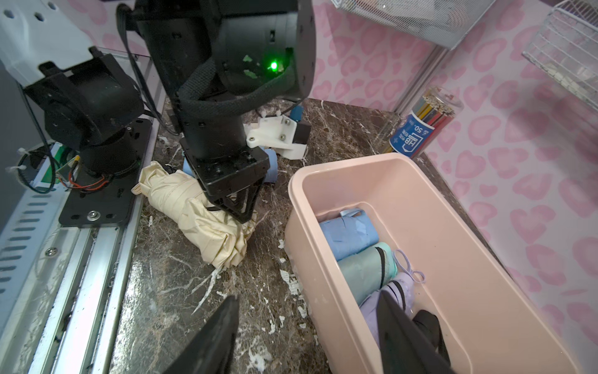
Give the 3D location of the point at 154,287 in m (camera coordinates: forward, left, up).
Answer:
(0.258, 0.176, -0.115)

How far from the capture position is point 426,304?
0.319 m

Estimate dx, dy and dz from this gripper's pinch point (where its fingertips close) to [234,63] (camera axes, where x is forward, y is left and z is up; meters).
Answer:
(0.038, 0.044, 0.124)

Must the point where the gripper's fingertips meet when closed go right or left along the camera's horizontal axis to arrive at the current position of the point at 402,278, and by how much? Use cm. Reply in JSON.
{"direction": "right", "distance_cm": 15.5}

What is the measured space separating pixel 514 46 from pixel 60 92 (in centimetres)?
82.5

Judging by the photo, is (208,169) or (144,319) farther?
(144,319)

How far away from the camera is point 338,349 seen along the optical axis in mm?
226

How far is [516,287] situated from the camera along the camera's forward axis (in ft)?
0.782

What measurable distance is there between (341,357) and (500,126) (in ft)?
2.023

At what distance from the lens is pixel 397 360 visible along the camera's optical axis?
77 mm

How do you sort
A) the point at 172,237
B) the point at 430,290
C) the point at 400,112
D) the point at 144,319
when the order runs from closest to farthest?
the point at 144,319
the point at 172,237
the point at 430,290
the point at 400,112

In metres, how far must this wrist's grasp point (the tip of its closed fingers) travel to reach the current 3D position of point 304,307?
0.228

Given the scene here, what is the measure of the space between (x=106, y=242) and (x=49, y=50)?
7.83 inches

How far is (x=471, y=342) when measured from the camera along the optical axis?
28.9cm

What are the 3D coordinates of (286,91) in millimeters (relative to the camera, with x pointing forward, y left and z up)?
(136, 6, 58)

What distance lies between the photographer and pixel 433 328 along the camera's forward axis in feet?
0.942

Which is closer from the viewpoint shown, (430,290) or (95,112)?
(95,112)

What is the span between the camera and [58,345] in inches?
8.29

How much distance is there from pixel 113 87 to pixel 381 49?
0.641m

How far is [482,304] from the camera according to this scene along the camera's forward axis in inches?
10.64

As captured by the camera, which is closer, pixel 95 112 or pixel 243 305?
pixel 95 112

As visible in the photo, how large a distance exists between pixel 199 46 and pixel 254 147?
9.0cm

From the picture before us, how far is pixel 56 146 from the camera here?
297 millimetres

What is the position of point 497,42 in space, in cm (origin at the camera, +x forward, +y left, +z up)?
(52.2, -50.4, 34.0)

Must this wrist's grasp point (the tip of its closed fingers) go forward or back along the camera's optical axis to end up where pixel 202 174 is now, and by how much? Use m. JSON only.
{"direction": "forward", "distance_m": 0.090}

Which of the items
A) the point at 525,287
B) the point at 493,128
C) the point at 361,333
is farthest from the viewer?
the point at 493,128

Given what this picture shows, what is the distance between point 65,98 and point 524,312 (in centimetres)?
51.6
